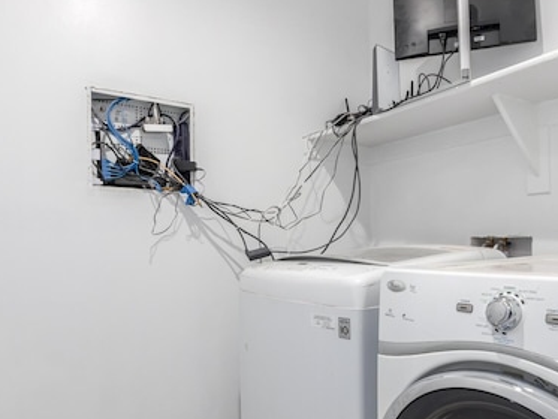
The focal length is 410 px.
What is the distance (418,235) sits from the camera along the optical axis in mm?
1880

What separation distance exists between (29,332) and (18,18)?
39.6 inches

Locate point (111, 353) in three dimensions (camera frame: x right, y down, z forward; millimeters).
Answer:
(-583, 516, 1506)

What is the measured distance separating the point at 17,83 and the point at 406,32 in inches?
54.3

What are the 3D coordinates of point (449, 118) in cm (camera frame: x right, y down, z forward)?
(70, -37, 165)

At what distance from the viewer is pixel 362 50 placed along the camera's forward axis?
7.35ft

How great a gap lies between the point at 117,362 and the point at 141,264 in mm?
358

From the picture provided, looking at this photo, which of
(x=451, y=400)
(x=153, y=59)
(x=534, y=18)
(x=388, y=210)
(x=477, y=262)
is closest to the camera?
(x=451, y=400)

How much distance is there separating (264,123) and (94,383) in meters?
1.21

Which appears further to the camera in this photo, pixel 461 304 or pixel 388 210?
pixel 388 210

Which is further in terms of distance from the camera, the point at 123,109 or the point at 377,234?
the point at 377,234

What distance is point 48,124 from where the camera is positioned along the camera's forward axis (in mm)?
1491

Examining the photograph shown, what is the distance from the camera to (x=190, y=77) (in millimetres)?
1748

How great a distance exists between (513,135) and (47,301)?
1.66m

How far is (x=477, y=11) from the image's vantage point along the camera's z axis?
1.45 metres

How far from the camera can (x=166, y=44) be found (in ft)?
5.63

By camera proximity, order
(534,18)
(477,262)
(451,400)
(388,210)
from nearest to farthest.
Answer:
(451,400)
(477,262)
(534,18)
(388,210)

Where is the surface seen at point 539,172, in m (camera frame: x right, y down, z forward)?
(0.94, -0.13, 1.40)

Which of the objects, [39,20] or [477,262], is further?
[39,20]

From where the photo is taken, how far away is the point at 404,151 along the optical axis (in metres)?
1.98

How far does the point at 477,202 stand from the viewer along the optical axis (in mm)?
1625

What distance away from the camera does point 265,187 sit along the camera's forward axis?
6.11 feet

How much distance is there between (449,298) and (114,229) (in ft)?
4.02
